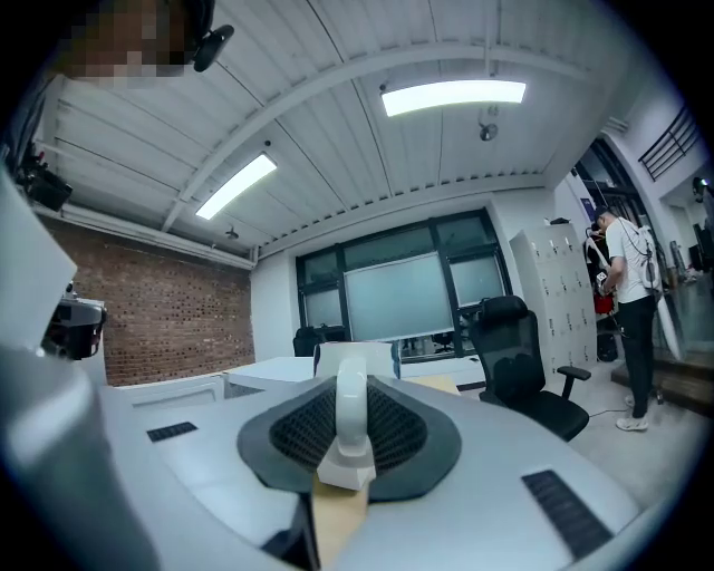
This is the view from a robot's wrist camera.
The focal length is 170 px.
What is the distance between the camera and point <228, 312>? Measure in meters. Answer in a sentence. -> The z-distance from the camera to point <228, 312> is 2.80m.
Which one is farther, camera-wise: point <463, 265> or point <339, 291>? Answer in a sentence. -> Depth comparison of point <463, 265> and point <339, 291>: the farther is point <339, 291>.
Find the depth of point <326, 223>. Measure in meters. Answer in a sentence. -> The camera is separated from point <326, 223> by 2.78m.
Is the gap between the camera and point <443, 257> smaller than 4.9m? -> yes
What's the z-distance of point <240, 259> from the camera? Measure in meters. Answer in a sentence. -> From the viewpoint of this photo, point <240, 259> is 2.88m away.
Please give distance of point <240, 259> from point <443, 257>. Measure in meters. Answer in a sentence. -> The distance separating point <240, 259> and point <443, 257> is roughly 3.61m.
